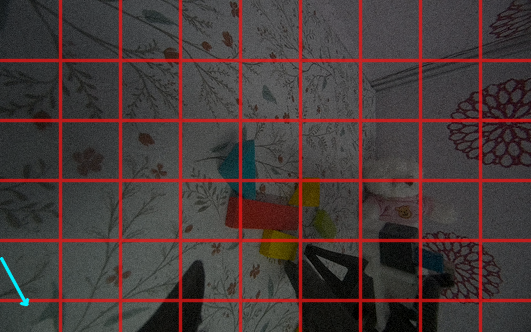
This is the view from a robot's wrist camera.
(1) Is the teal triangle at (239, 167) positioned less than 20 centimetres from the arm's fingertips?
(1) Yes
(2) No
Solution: (1)
